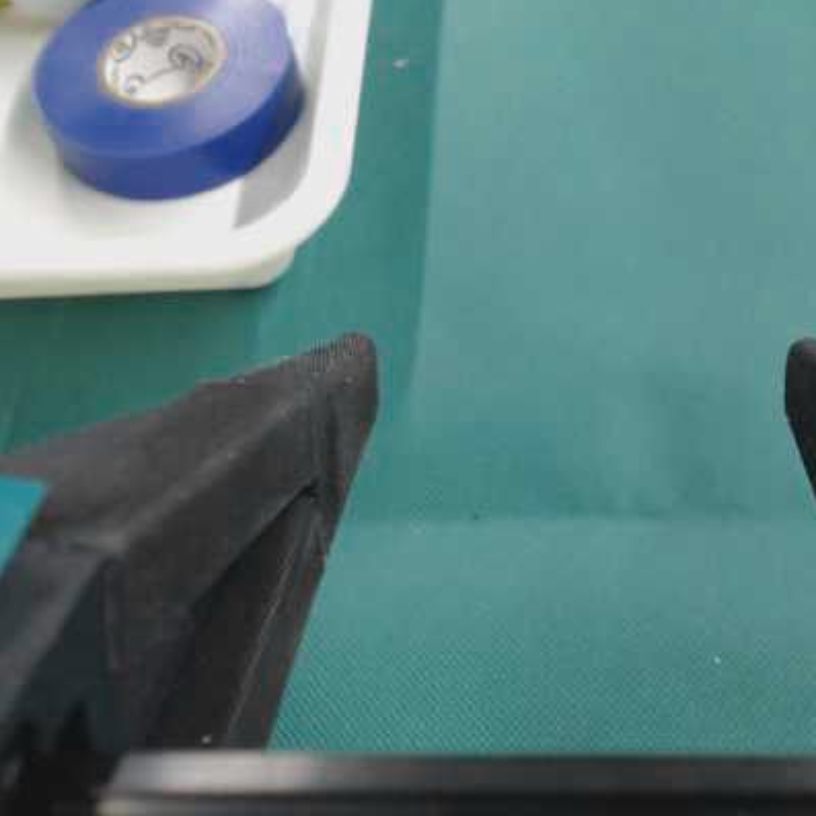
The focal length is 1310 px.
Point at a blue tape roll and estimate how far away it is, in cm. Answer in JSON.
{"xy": [171, 91], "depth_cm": 40.1}
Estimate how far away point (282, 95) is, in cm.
37.8
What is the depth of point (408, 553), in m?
0.302
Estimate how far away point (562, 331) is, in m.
0.338
